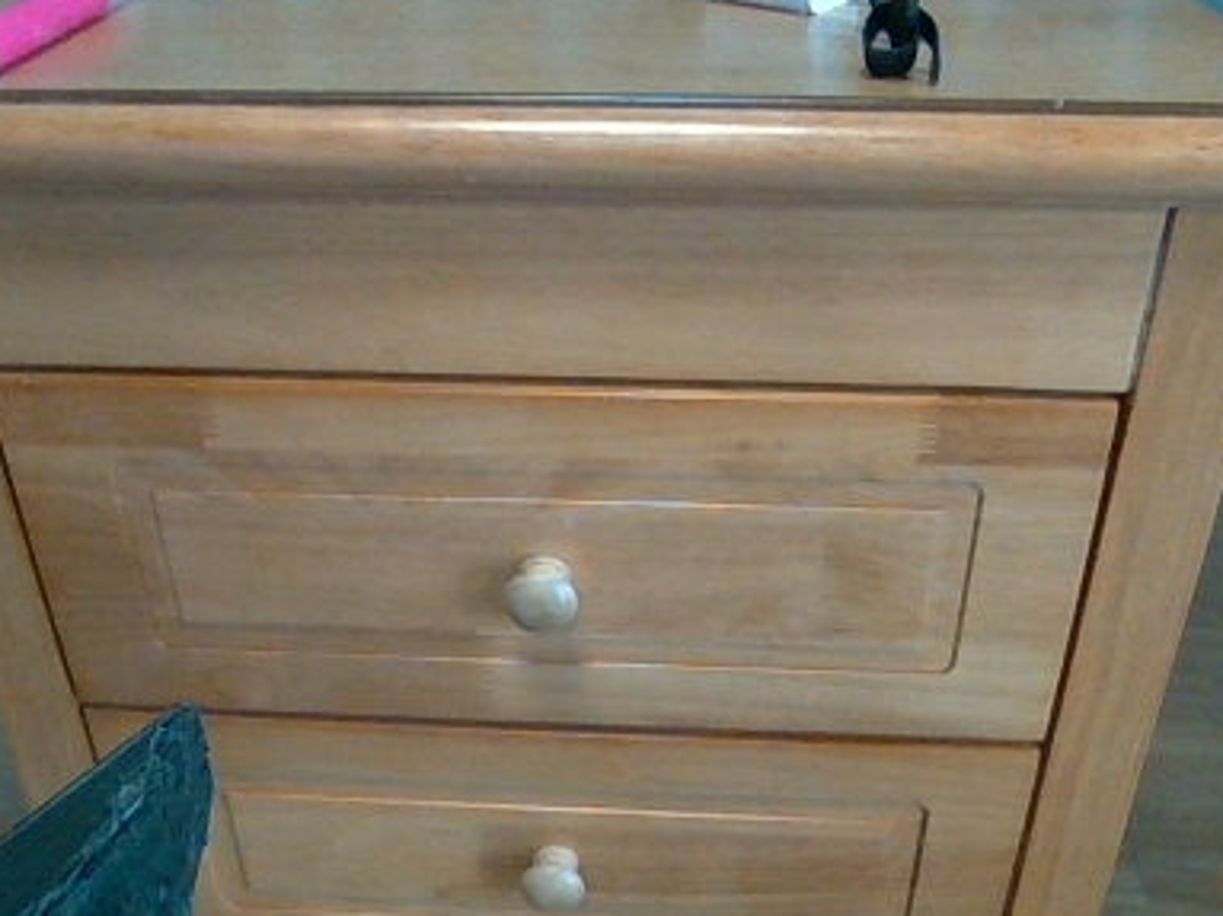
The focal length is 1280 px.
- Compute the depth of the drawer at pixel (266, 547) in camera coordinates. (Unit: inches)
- 17.6 in
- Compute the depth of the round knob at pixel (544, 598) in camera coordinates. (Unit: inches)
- 16.8 in
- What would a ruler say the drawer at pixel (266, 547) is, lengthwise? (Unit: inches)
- 14.4 in
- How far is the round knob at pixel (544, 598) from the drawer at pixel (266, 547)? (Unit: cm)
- 10.2 cm
